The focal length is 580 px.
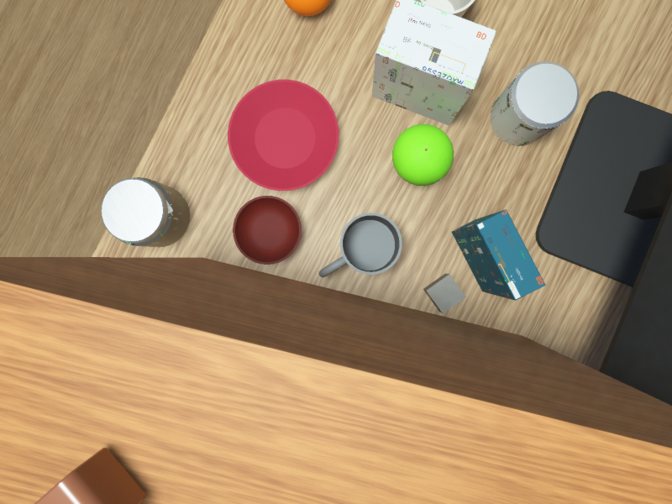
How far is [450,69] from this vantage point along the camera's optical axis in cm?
58.8

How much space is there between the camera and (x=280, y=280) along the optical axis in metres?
0.670

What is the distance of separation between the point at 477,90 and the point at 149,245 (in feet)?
1.493

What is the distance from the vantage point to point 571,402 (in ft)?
0.986

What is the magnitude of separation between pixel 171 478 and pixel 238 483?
0.096ft

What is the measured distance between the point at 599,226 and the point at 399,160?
268 mm

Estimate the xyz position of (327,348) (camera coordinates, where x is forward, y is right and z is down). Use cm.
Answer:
(28.6, -0.4, 4.7)

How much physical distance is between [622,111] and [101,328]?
696mm

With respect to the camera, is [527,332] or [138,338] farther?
[527,332]

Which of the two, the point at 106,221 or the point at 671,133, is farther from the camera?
the point at 671,133

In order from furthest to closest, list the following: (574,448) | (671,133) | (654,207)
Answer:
(671,133) > (654,207) > (574,448)

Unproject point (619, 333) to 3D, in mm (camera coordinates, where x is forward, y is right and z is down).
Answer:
(595, 291, 83)

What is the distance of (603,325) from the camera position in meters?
0.737

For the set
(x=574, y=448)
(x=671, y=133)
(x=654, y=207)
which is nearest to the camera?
(x=574, y=448)

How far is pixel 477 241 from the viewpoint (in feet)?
2.039

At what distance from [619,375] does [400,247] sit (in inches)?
10.14

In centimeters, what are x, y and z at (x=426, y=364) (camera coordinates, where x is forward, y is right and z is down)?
(30.9, 4.8, 6.0)

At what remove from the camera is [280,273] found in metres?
0.753

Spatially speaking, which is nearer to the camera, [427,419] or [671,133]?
[427,419]

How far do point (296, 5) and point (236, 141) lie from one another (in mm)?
182

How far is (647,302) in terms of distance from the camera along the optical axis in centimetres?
56.5

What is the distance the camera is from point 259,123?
0.752 metres

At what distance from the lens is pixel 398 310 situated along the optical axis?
659 millimetres
